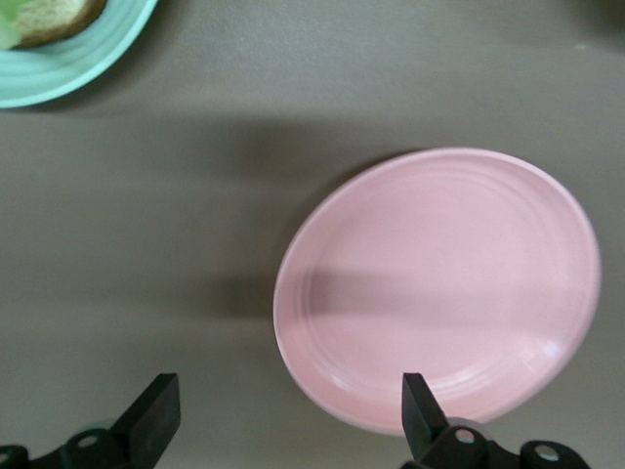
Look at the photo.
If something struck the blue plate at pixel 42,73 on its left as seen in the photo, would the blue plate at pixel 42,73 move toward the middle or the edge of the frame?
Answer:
the middle
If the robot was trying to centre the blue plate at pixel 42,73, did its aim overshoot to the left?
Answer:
no
